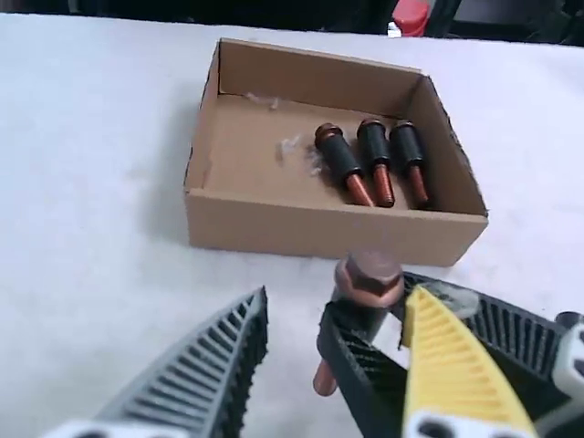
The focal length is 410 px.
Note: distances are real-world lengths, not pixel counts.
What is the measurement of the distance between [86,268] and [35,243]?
3.8cm

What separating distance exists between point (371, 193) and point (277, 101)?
13.1 cm

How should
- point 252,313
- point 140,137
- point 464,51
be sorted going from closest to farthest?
point 252,313, point 140,137, point 464,51

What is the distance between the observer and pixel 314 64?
355 mm

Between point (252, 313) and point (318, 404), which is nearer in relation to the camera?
point (252, 313)

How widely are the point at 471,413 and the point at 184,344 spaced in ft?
0.216

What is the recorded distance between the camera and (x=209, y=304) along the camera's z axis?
236 millimetres

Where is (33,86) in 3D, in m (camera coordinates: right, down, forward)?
(-0.219, -0.113, 0.350)

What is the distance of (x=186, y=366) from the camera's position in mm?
96

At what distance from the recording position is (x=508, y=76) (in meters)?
0.482

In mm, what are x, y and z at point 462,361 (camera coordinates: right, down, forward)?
(38, 32, 93)

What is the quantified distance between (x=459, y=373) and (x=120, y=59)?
1.315ft

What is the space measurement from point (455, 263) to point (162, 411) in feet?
0.828

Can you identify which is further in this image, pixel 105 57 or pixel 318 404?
pixel 105 57

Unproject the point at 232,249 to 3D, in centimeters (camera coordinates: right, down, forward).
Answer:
(-3.8, 2.0, 26.4)

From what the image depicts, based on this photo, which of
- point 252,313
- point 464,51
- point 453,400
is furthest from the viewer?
point 464,51

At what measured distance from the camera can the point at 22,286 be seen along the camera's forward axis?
0.761ft

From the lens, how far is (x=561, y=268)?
0.991 feet

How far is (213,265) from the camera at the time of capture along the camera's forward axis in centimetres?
25.2

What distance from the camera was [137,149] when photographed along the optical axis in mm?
312

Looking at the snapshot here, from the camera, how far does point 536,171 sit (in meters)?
0.374

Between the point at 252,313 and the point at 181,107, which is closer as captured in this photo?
the point at 252,313

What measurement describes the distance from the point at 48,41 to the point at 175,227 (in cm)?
27.1
